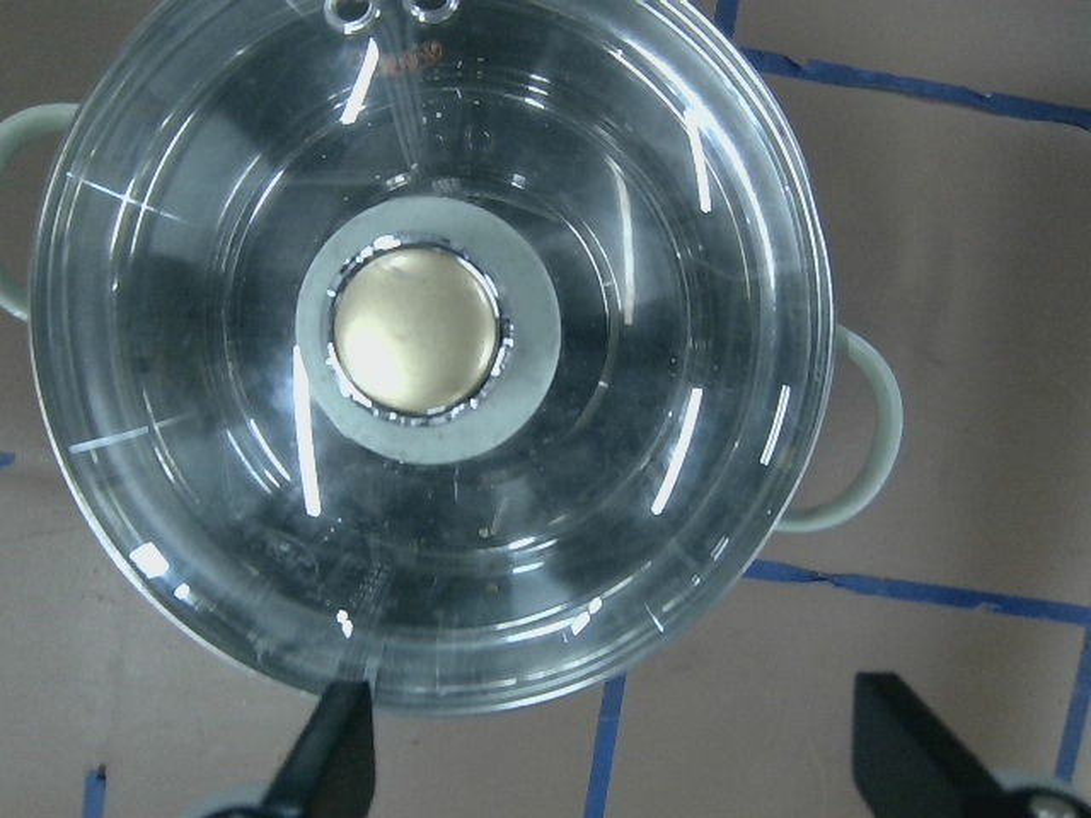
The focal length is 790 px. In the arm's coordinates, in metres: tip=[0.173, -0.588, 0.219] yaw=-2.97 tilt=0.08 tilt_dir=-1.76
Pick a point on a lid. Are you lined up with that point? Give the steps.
Lid: at (433, 331)
Where the gripper would land: (564, 519)
Error right in the image ≈ -0.036 m
Error up in the image ≈ 0.076 m
Image right, in the arm's axes = (cos(yaw), sin(yaw)) = (cos(-2.97), sin(-2.97)) = (-0.985, -0.171)
Image up, in the arm's axes = (-sin(yaw), cos(yaw)) = (0.171, -0.985)
Move = error right × image right + error up × image up = -0.036 × (-0.985, -0.171) + 0.076 × (0.171, -0.985) = (0.048, -0.069) m
New position = tip + move = (0.173, -0.588) + (0.048, -0.069) = (0.221, -0.657) m
Distance to move = √(0.048² + (-0.069)²) = 0.084 m
Lined up (within 0.02 m)? 0.084 ≥ 0.02, so no
